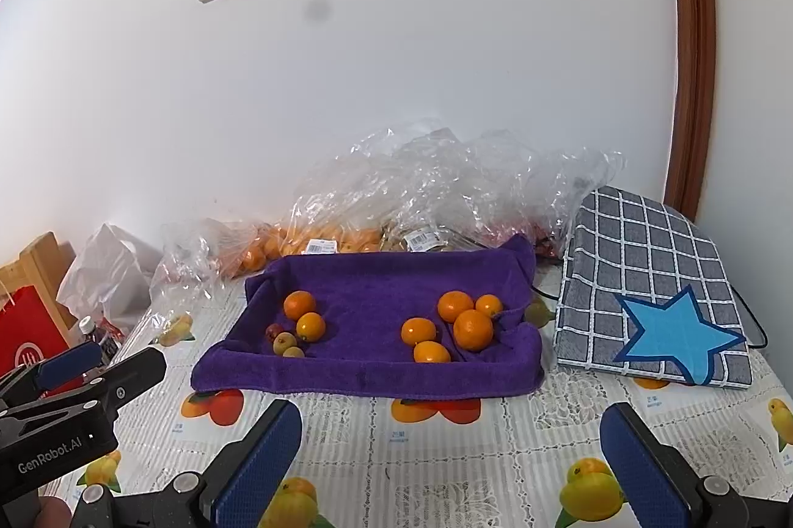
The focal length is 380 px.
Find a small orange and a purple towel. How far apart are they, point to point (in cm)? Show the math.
Small orange: pixel (472, 328), depth: about 37.7 cm
Purple towel: pixel (367, 295), depth: about 48.1 cm
Offset across the image: about 13.5 cm
Depth offset = 48.1 - 37.7 = 10.4 cm
Total distance = sqrt(offset across the image^2 + depth offset^2) = sqrt(13.5^2 + 10.4^2) = 17.0 cm
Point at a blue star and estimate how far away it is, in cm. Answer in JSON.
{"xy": [672, 331], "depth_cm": 37.0}
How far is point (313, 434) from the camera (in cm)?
31.6
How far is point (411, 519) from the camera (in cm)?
25.0
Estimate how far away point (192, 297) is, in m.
0.472
